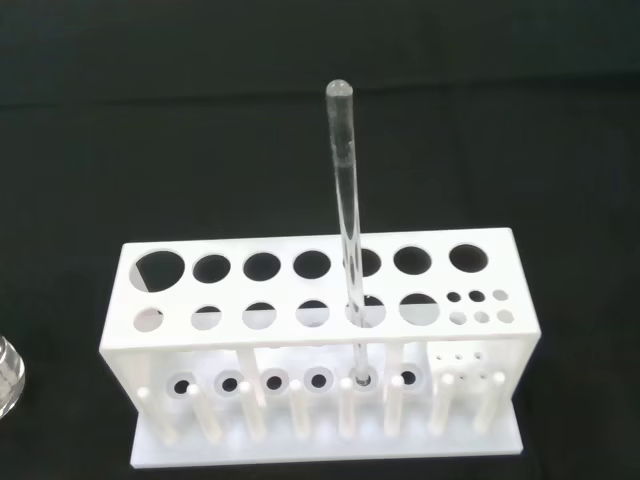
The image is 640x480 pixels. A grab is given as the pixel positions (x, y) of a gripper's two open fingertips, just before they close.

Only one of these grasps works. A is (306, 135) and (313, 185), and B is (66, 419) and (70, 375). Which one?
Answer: A

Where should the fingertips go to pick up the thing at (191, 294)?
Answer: [[300, 110], [311, 217]]

